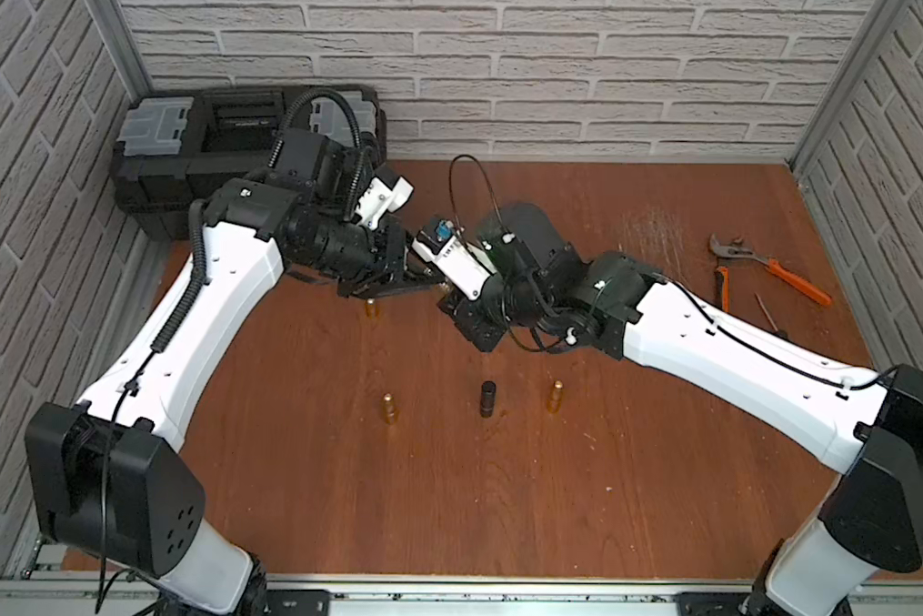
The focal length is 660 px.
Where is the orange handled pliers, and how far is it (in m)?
(726, 254), 1.092 m
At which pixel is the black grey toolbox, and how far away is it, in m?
(213, 136), 1.026 m
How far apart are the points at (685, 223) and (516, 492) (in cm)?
55.2
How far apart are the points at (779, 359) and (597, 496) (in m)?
0.453
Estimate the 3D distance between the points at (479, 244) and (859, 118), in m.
0.853
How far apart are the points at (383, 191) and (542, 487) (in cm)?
44.5
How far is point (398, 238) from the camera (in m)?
0.699
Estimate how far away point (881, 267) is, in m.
1.041
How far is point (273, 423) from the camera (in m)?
0.909
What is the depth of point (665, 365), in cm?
52.9
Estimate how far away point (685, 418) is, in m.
0.923
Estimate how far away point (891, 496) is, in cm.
42.5
